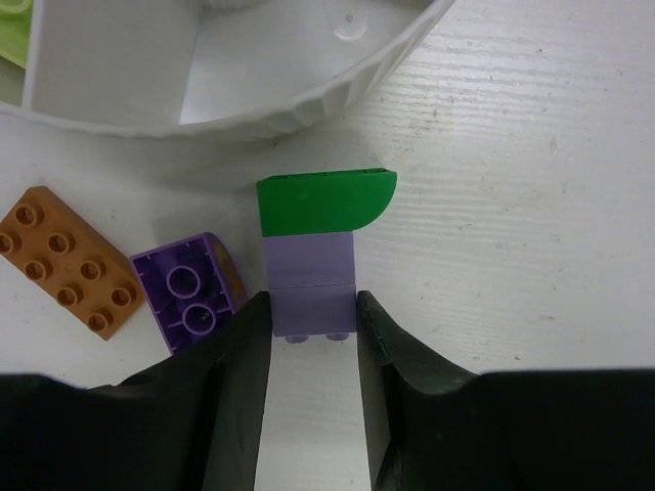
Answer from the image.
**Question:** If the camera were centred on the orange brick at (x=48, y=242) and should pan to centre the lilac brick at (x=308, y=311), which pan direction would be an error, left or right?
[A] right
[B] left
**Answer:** B

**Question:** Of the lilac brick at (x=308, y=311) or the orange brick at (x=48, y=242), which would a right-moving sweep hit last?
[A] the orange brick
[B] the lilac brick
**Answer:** B

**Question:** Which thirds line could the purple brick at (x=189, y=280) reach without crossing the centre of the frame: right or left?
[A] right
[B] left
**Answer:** B

